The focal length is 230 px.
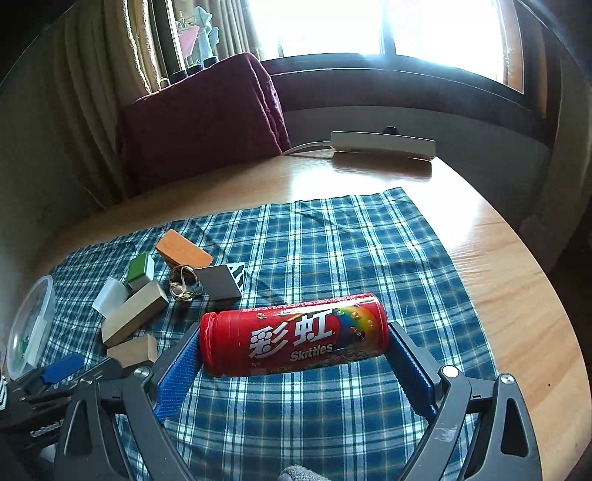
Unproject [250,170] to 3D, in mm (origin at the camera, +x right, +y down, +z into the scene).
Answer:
(-86, -162, 389)

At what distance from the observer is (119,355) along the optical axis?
0.475 feet

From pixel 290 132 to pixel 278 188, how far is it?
335mm

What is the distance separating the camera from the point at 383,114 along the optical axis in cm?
51.0

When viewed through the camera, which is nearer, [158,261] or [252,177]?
[158,261]

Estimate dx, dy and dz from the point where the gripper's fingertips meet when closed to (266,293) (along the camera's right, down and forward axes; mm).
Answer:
(-27, -8, 61)

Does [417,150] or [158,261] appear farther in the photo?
[417,150]

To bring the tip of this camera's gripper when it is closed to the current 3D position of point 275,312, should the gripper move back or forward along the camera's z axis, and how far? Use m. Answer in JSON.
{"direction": "back", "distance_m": 0.028}

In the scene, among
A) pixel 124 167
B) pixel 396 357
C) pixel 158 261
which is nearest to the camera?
pixel 396 357

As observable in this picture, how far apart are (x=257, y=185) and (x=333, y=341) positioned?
30.1 centimetres

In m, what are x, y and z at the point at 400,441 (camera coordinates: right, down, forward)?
(0.064, 0.113, 0.096)

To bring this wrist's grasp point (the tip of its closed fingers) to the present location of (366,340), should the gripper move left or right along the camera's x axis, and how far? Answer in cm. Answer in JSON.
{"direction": "right", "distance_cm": 3.0}

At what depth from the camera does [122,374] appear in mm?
122

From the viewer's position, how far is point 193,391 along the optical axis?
0.449 feet

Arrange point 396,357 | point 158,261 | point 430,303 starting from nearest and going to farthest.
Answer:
point 396,357 → point 430,303 → point 158,261

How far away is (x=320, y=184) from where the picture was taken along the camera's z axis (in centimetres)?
31.3

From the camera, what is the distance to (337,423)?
0.114 meters

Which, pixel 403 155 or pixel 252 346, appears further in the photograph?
pixel 403 155

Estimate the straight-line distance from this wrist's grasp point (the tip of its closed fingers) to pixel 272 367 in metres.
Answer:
0.041

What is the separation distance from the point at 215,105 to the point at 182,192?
0.636ft

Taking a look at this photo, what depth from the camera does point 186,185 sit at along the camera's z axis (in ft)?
1.313

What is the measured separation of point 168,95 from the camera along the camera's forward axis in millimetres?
354

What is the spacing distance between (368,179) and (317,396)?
0.287 meters

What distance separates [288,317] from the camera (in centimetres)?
9.7

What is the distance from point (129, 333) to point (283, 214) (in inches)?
8.70

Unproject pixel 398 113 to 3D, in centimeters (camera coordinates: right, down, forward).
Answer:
(28.5, -41.4, 50.2)

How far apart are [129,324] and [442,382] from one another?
24.2cm
